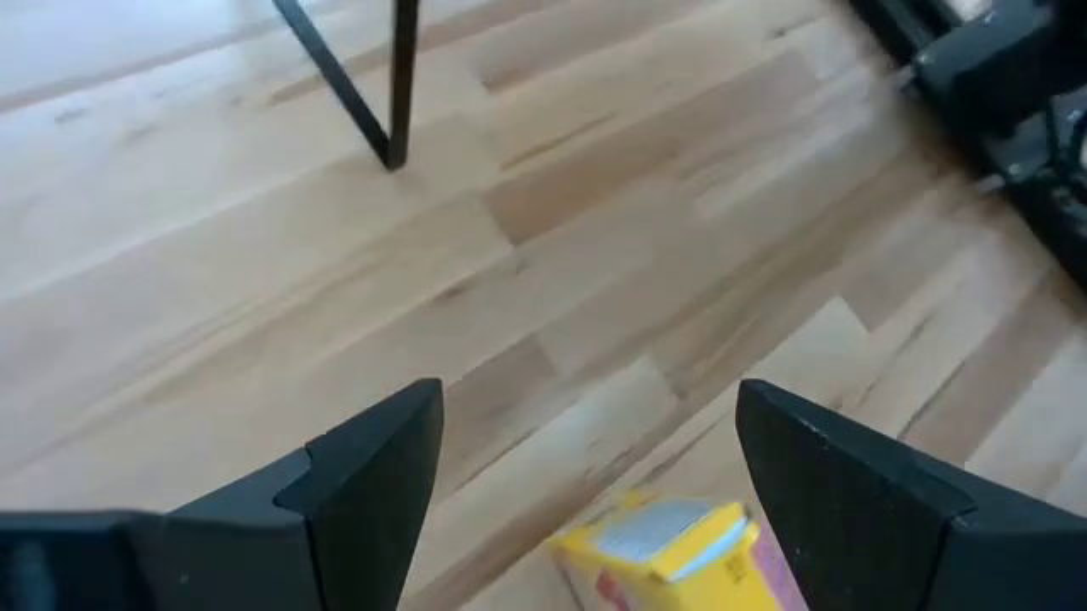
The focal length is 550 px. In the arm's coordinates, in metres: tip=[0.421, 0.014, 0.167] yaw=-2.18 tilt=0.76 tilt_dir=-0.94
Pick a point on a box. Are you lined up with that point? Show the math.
Box: pixel (680, 547)
Going straight down, the gripper lands at: (465, 472)
Offset right in the picture: about 0.047 m
Offset up in the picture: about -0.029 m
Picture right, in the arm's axes = (cos(yaw), sin(yaw)) = (cos(-2.18), sin(-2.18)) = (-0.572, -0.820)
Picture up, in the arm's axes = (-sin(yaw), cos(yaw)) = (0.820, -0.572)
Move = offset right * picture right + offset up * picture up = 0.047 * (-0.572, -0.820) + (-0.029) * (0.820, -0.572) = (-0.051, -0.022) m
New position = tip + move = (0.421, 0.014) + (-0.051, -0.022) = (0.370, -0.008) m
Distance to move = sqrt((-0.051)^2 + (-0.022)^2) = 0.056 m
Lined up (within 0.02 m)? 0.056 >= 0.02, so no
